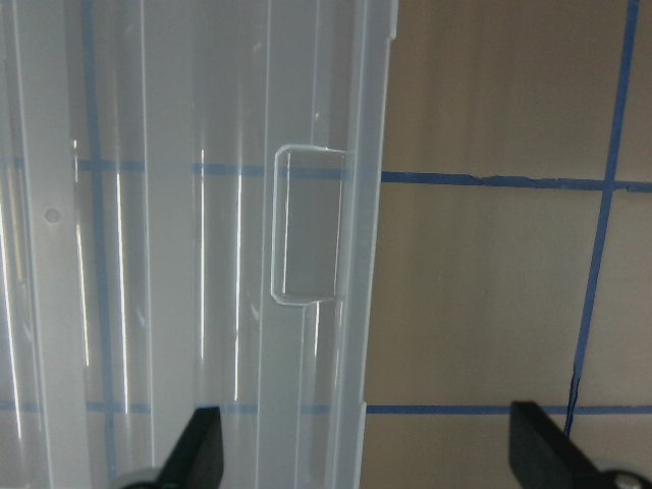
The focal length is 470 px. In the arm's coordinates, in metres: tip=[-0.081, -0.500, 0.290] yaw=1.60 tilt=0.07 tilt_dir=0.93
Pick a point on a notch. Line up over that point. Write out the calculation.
Notch: pixel (306, 224)
Going straight down, the gripper lands at: (339, 318)
Gap right in the image ≈ -0.017 m
Gap up in the image ≈ 0.033 m
Image right, in the arm's axes = (cos(yaw), sin(yaw)) = (cos(1.60), sin(1.60)) = (-0.029, 1.000)
Image up, in the arm's axes = (-sin(yaw), cos(yaw)) = (-1.000, -0.029)
Move = gap right × image right + gap up × image up = -0.017 × (-0.029, 1.000) + 0.033 × (-1.000, -0.029) = (-0.033, -0.018) m
New position = tip + move = (-0.081, -0.500) + (-0.033, -0.018) = (-0.114, -0.518) m
Distance to move = √((-0.033)² + (-0.018)²) = 0.038 m
Lined up already (within 0.02 m)? 0.038 ≥ 0.02, so no
